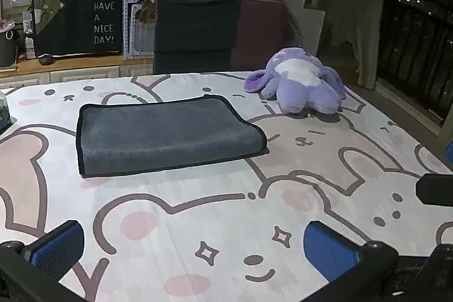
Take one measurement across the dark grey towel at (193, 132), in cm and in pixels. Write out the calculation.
Actual size ≈ 30.2 cm
Edge pixels: (76, 142), (260, 127)
Size in the image = sqrt((260 - 76)^2 + (142 - 127)^2) = 185 px
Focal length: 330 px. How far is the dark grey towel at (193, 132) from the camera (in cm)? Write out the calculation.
Distance = focal length * actual size / size in the image = 330 * 30.2 / 185 = 53.9 cm
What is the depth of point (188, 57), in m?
1.411
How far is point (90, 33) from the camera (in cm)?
209.0
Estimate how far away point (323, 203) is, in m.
0.461
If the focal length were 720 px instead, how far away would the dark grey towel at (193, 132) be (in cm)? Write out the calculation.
Distance = focal length * actual size / size in the image = 720 * 30.2 / 185 = 117.5 cm
